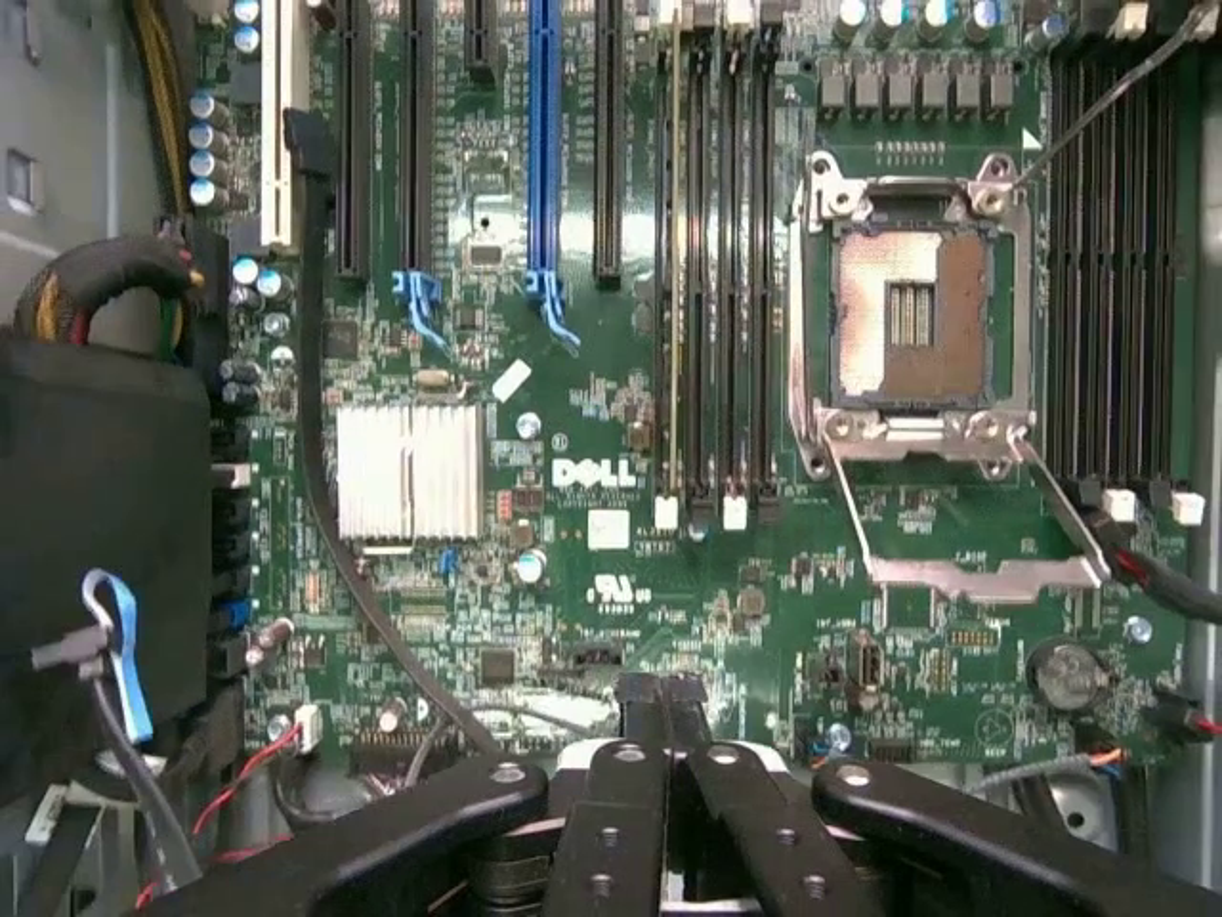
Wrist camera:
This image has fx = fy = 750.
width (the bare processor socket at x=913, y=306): 4.8 centimetres.
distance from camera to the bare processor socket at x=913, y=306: 23.7 centimetres.
